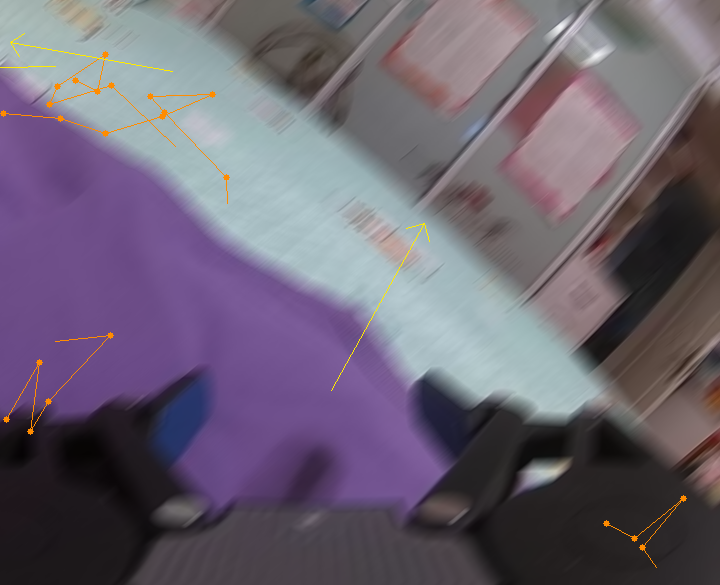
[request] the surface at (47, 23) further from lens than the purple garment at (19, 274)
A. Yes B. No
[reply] A.
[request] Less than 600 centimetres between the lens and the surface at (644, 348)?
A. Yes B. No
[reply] A.
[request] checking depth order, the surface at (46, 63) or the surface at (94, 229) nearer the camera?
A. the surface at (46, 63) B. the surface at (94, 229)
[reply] B.
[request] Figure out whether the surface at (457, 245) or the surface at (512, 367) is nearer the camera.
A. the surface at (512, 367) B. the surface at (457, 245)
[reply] A.
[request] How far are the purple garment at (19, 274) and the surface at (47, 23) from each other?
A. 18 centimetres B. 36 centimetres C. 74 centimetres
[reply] B.
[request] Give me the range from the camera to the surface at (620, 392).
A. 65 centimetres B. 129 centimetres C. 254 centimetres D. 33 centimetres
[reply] C.
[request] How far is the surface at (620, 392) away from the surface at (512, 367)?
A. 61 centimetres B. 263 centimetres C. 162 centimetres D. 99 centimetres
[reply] B.
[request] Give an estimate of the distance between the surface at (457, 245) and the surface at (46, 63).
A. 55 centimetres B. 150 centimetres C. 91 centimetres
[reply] C.
